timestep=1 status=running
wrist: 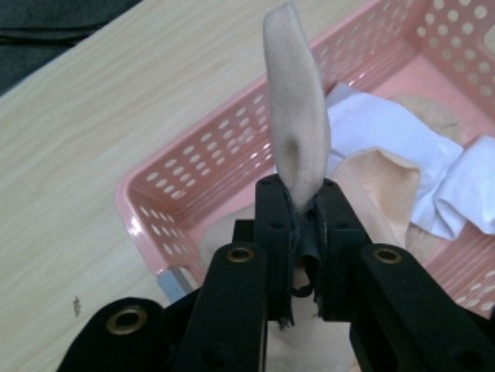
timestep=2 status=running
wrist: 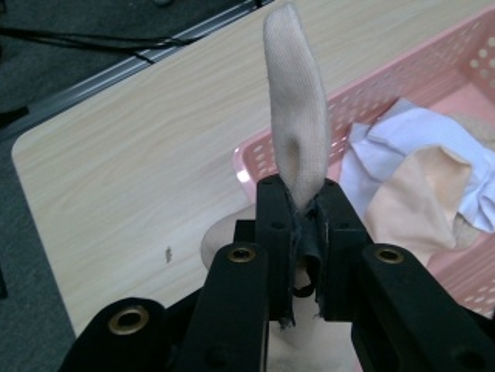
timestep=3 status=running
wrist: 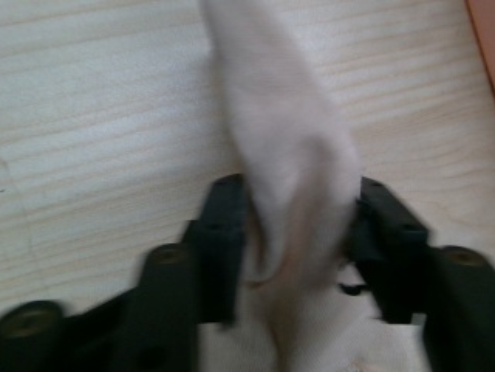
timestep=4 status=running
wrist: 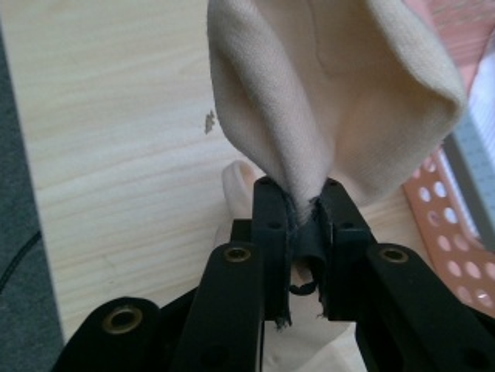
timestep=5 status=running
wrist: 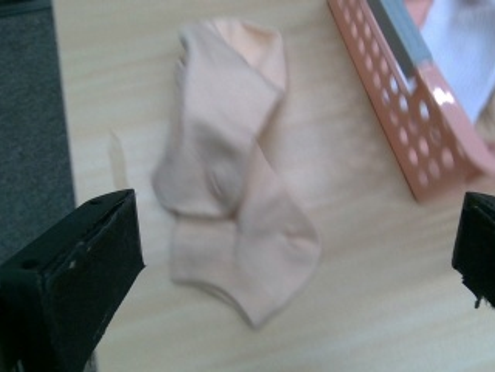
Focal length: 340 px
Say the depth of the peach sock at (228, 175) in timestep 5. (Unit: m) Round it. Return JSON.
{"answer_m": 0.23}

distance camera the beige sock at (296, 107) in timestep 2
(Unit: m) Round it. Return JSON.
{"answer_m": 0.10}

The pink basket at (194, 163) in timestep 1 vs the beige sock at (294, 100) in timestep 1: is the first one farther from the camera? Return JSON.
{"answer": true}

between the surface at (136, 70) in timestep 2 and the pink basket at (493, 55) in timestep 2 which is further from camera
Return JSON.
{"answer": "surface at (136, 70) in timestep 2"}

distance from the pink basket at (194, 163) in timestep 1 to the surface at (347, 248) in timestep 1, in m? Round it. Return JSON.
{"answer_m": 0.19}

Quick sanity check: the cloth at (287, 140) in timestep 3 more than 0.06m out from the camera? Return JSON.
{"answer": true}

